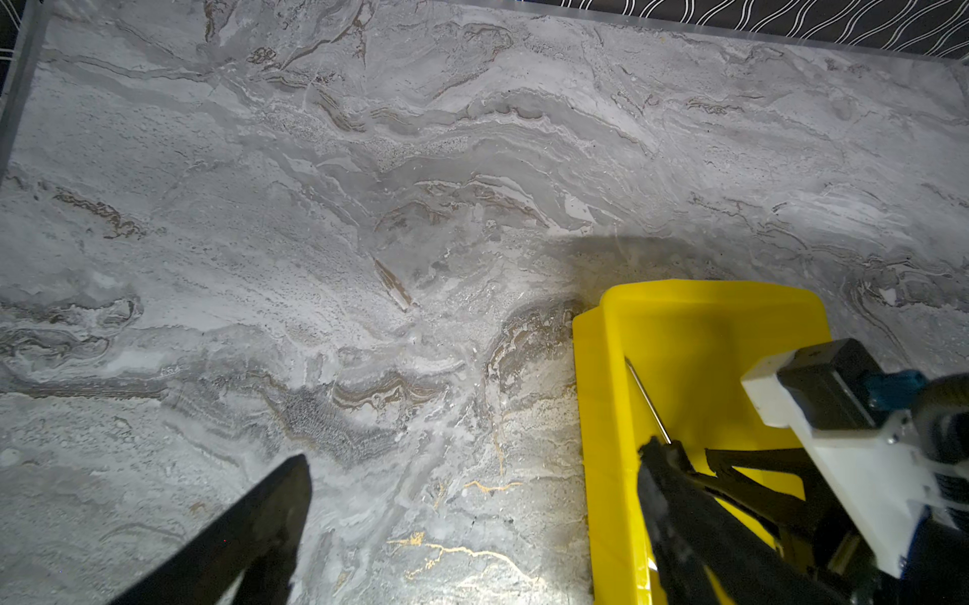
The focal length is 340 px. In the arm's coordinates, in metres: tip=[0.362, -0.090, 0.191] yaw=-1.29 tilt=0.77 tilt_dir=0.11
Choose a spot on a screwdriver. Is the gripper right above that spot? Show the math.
Screwdriver: pixel (647, 400)
Where the gripper would land: (444, 426)
Offset right in the image ≈ 0.172 m
Offset up in the image ≈ 0.017 m
Image right, in the arm's axes = (cos(yaw), sin(yaw)) = (cos(-1.29), sin(-1.29)) = (0.277, -0.961)
Image up, in the arm's axes = (-sin(yaw), cos(yaw)) = (0.961, 0.277)
Move = offset right × image right + offset up × image up = 0.172 × (0.277, -0.961) + 0.017 × (0.961, 0.277) = (0.064, -0.161) m
Target = tip + move = (0.362, -0.090) + (0.064, -0.161) = (0.426, -0.251) m
Distance to move = √(0.064² + (-0.161)²) = 0.173 m
Lined up (within 0.02 m)? 0.173 ≥ 0.02, so no
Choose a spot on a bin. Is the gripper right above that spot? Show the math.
Bin: pixel (602, 418)
Where the gripper would land: (444, 426)
Offset right in the image ≈ 0.106 m
Offset up in the image ≈ 0.006 m
Image right, in the arm's axes = (cos(yaw), sin(yaw)) = (cos(-1.29), sin(-1.29)) = (0.277, -0.961)
Image up, in the arm's axes = (-sin(yaw), cos(yaw)) = (0.961, 0.277)
Move = offset right × image right + offset up × image up = 0.106 × (0.277, -0.961) + 0.006 × (0.961, 0.277) = (0.035, -0.100) m
Target = tip + move = (0.362, -0.090) + (0.035, -0.100) = (0.397, -0.190) m
Distance to move = √(0.035² + (-0.100)²) = 0.106 m
Lined up (within 0.02 m)? 0.106 ≥ 0.02, so no
